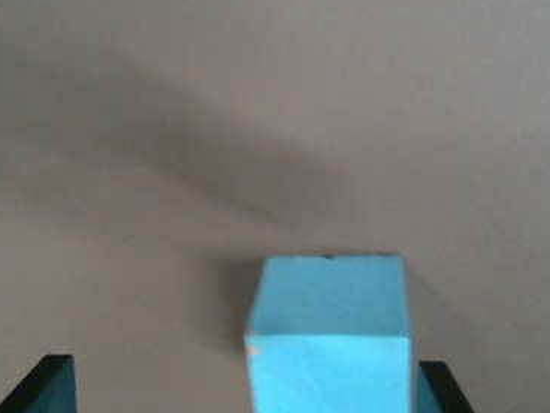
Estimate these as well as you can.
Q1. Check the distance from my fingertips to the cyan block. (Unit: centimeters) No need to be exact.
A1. 5 cm.

